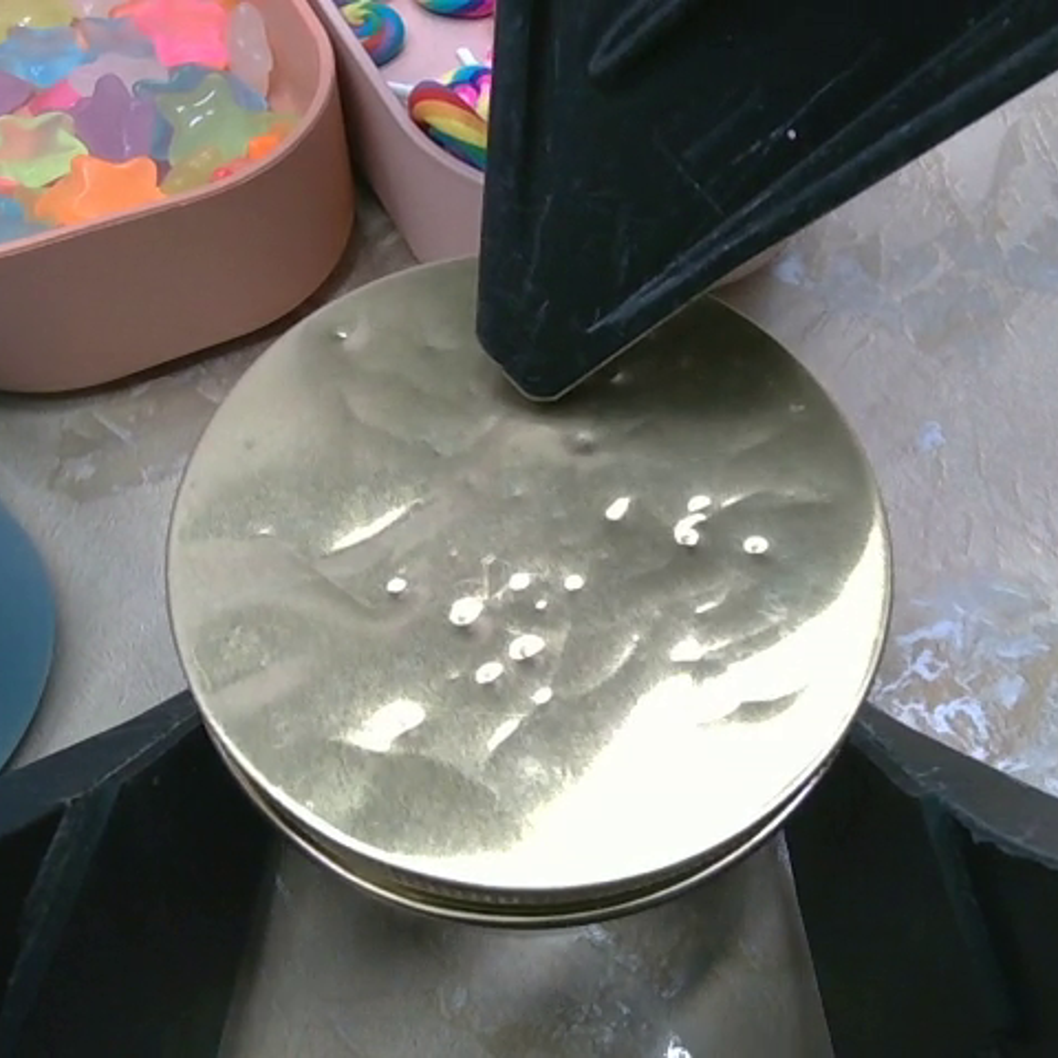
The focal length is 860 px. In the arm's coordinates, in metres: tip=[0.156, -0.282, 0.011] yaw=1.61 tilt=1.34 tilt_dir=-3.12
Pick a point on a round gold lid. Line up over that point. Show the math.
Round gold lid: at (530, 655)
Going straight down, the gripper lands at: (533, 677)
Gap right in the picture ≈ -0.001 m
Gap up in the picture ≈ -0.018 m, after correcting for the viewing angle (in raw pixels, the point is above the landing spot)
Picture right, in the arm's axes = (cos(yaw), sin(yaw)) = (cos(1.61), sin(1.61)) = (-0.039, 0.999)
Picture up, in the arm's axes = (-sin(yaw), cos(yaw)) = (-0.999, -0.039)
Move = gap right × picture right + gap up × picture up = -0.001 × (-0.039, 0.999) + (-0.018) × (-0.999, -0.039) = (0.018, 0.000) m
Target = tip + move = (0.156, -0.282) + (0.018, 0.000) = (0.174, -0.282) m
Distance to move = √(0.018² + 0.000²) = 0.018 m
Lined up before the move (within 0.02 m)? 0.018 < 0.02, so yes
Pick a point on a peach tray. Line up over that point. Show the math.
Peach tray: at (84, 307)
Going straight down, the gripper lands at: (533, 677)
Gap right in the picture ≈ -0.082 m
Gap up in the picture ≈ 0.059 m
Picture right, in the arm's axes = (cos(yaw), sin(yaw)) = (cos(1.61), sin(1.61)) = (-0.039, 0.999)
Picture up, in the arm's axes = (-sin(yaw), cos(yaw)) = (-0.999, -0.039)
Move = gap right × picture right + gap up × picture up = -0.082 × (-0.039, 0.999) + 0.059 × (-0.999, -0.039) = (-0.056, -0.084) m
Target = tip + move = (0.156, -0.282) + (-0.056, -0.084) = (0.100, -0.366) m
Distance to move = √((-0.056)² + (-0.084)²) = 0.101 m
Lined up before the move (within 0.02 m)? 0.101 ≥ 0.02, so no
